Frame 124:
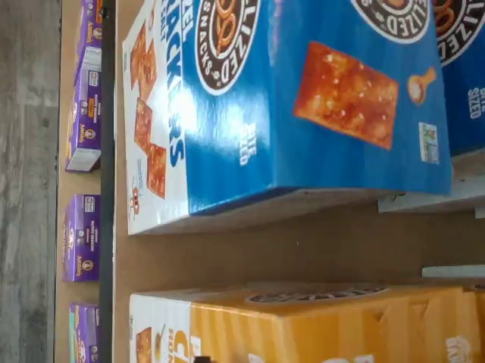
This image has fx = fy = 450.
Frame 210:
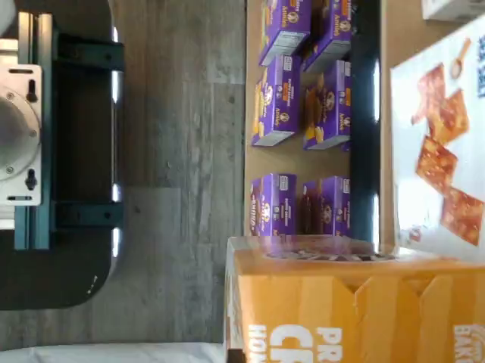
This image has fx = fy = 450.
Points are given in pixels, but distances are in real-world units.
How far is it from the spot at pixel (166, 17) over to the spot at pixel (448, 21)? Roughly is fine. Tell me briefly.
83 centimeters
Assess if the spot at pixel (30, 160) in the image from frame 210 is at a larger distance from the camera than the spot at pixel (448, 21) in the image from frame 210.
yes
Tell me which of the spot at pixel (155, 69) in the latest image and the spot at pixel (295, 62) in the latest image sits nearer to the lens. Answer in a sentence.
That's the spot at pixel (295, 62) in the latest image.
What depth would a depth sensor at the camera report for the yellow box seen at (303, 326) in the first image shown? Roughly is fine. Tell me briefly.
Somewhere near 12 centimeters.
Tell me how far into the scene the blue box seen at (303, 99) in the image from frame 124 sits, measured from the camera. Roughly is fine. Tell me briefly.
14 centimeters or so.
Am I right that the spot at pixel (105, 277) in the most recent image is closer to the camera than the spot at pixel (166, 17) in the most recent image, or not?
yes
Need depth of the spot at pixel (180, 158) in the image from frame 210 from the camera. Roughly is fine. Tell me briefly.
Close to 105 centimeters.
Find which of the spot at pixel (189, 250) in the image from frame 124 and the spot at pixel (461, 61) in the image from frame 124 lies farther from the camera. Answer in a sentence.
My answer is the spot at pixel (189, 250) in the image from frame 124.
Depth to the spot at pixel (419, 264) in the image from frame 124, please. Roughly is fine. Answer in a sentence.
I'd say 43 centimeters.
